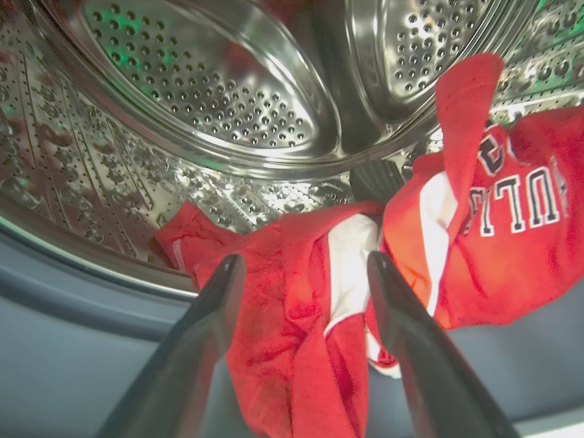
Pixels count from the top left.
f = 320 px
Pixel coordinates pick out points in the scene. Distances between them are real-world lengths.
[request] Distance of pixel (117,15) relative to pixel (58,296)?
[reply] About 307 mm.
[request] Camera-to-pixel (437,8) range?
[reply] About 322 mm.
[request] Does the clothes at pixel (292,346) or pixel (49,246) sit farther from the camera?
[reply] Pixel (49,246).
